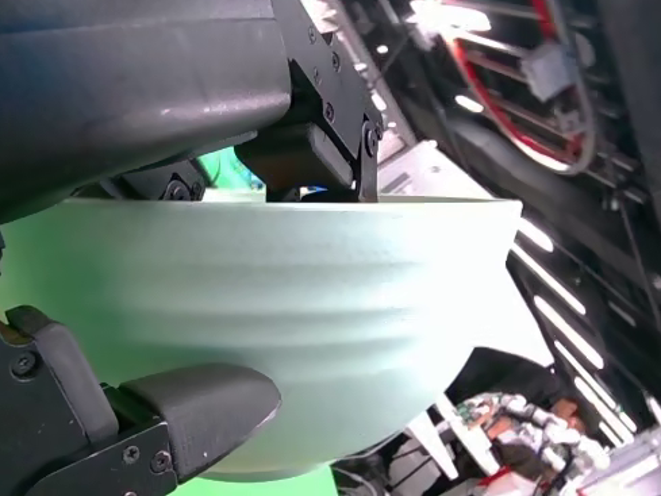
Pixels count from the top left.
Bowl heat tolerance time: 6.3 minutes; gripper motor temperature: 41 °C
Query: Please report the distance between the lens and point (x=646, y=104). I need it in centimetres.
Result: As far as I can tell, point (x=646, y=104) is 333.7 centimetres from the camera.
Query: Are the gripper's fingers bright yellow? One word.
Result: No
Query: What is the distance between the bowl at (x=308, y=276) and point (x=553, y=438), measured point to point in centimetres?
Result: The distance of the bowl at (x=308, y=276) from point (x=553, y=438) is about 271.8 centimetres.
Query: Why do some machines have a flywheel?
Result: A flywheel stores rotational energy and helps keep the machine's speed steady.
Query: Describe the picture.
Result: Black gripper fingers are at the side of a large pale bowl over a bright green surface, with a cluttered room and strip lights behind.
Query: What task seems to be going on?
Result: A robot gripper seems to be picking up or moving a pale bowl.
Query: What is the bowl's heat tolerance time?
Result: 6.3 minutes
